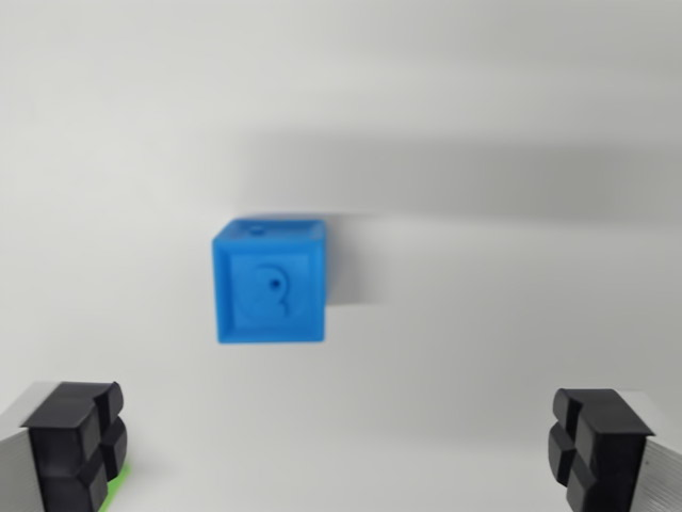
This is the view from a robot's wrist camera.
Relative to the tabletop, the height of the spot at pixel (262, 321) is 1.9 inches.
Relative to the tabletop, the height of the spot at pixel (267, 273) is 1.9 inches.
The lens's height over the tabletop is 11.8 inches.
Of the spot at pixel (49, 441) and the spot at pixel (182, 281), the spot at pixel (49, 441) is higher.
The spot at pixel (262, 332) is 1.9 inches above the tabletop.
